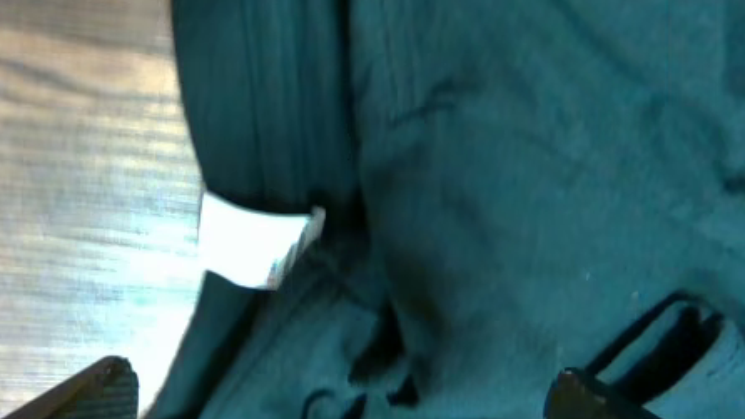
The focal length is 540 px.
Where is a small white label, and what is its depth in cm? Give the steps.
Position in the image: (253, 242)
Edges: (200, 235), (302, 251)
Span in the image = √((302 - 200)² + (251 - 235)²) = 103 px
Actual span ≈ 3.0 cm
Depth = focal length · actual span / span in the image = 540 · 3.0 / 103 = 15.7 cm
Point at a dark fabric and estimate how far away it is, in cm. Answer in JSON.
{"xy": [550, 79], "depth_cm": 14.2}
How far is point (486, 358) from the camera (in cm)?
15.8
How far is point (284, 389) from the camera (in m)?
0.170
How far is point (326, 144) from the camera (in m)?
0.148
